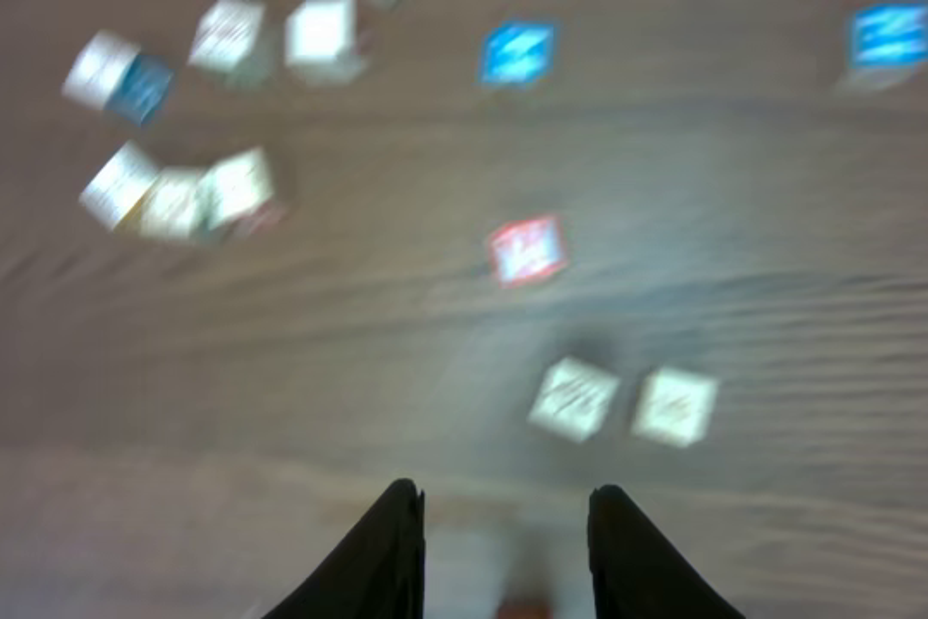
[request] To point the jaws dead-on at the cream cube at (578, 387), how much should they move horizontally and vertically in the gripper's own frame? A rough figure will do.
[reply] It's 3 cm right and 8 cm down.
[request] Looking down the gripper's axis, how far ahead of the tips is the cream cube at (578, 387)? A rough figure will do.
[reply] Around 16 cm to go.
